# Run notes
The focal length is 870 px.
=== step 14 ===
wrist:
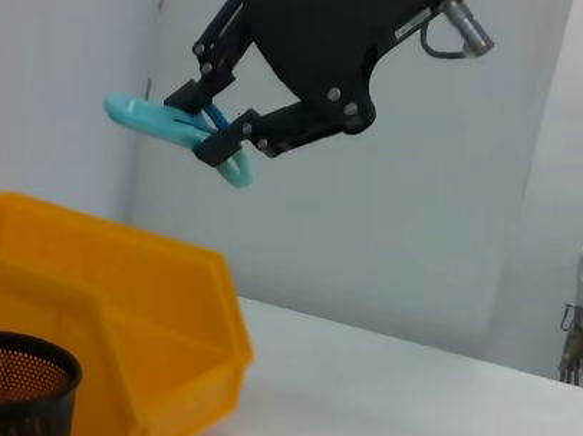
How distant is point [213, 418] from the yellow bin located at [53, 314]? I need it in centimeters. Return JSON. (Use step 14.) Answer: {"value_cm": 13.1}
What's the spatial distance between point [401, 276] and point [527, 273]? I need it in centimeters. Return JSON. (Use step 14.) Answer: {"value_cm": 182.9}
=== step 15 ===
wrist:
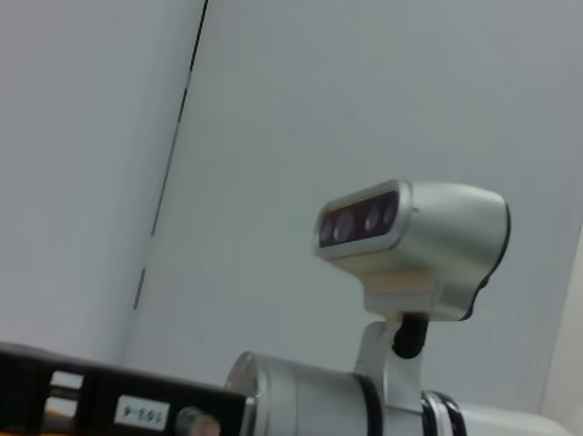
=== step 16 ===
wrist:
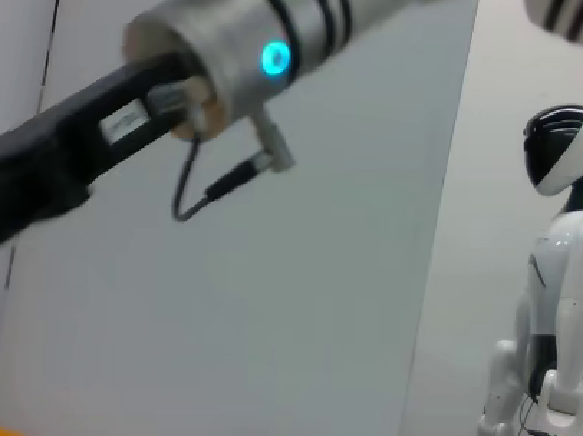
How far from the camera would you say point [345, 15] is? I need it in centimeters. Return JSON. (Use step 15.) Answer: {"value_cm": 85.5}
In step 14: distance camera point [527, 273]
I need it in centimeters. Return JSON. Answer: {"value_cm": 262.9}
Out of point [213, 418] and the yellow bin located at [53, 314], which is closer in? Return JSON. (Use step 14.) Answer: {"value": "yellow bin located at [53, 314]"}
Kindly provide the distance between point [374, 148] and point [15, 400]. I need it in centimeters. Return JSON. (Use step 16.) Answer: {"value_cm": 42.3}
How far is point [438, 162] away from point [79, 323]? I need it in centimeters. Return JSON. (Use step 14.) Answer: {"value_cm": 50.6}
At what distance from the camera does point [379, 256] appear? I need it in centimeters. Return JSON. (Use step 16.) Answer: {"value_cm": 79.9}
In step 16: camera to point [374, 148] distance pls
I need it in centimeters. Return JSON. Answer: {"value_cm": 80.4}
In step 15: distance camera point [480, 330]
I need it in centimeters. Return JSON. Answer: {"value_cm": 79.0}
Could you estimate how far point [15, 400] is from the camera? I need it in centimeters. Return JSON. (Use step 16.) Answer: {"value_cm": 83.9}
